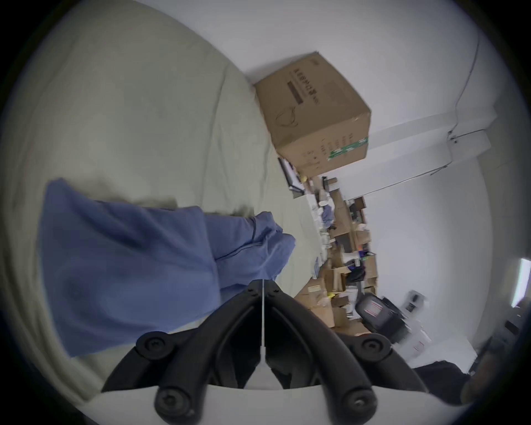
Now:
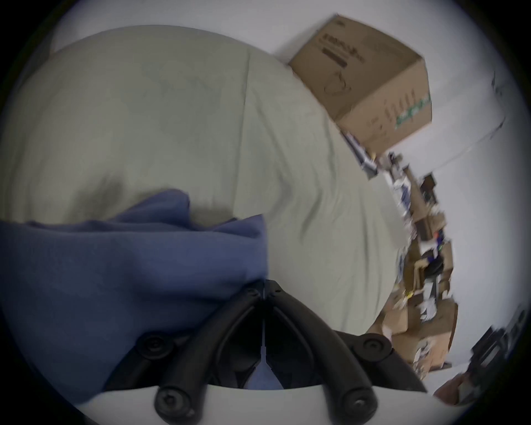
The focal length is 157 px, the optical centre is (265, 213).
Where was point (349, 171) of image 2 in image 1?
[275, 192]
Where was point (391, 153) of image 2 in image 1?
[323, 178]
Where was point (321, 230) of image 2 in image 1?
hidden
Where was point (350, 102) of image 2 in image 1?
[292, 135]
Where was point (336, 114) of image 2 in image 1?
[278, 142]
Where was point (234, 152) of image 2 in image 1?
[202, 180]
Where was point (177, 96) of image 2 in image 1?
[172, 132]
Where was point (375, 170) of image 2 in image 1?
[302, 191]
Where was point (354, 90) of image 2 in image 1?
[299, 126]
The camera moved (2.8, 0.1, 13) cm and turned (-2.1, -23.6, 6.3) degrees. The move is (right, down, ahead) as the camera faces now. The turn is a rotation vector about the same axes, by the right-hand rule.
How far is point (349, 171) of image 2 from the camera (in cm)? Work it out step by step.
In image 1: (275, 192)
Lens distortion: too large to triangulate
Estimated depth: about 36.2 cm
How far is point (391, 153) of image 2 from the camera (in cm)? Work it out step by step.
In image 1: (323, 178)
Lens distortion: too large to triangulate
Estimated depth: about 110.3 cm
